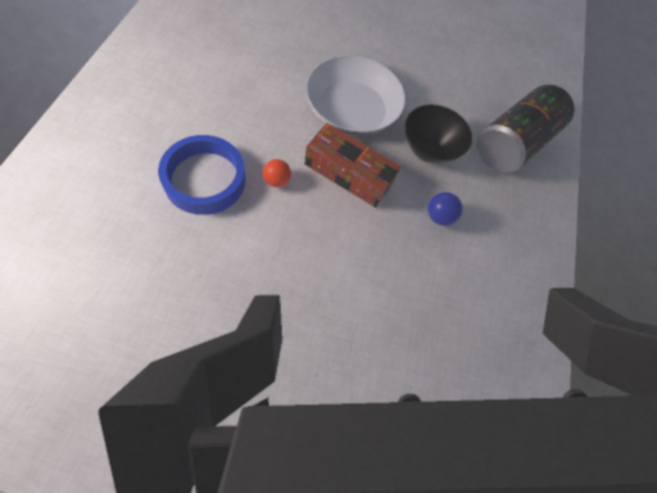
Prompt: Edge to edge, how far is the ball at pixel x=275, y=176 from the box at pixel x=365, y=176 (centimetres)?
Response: ~2.5 centimeters

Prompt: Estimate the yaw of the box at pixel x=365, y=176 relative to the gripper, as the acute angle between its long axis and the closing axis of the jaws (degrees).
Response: ~34°

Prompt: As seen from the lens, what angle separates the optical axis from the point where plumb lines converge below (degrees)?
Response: ~25°

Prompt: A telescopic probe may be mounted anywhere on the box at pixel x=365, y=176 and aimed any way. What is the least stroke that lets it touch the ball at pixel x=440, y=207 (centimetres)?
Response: ~5.0 centimeters

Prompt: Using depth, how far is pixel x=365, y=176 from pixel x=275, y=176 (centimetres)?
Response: ~10.2 centimeters

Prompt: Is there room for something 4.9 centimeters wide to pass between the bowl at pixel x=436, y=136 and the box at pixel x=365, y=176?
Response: No

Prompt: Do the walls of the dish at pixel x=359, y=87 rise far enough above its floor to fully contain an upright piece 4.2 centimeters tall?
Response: No

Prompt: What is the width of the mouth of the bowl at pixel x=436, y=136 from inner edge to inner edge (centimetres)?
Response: ~8.3 centimeters

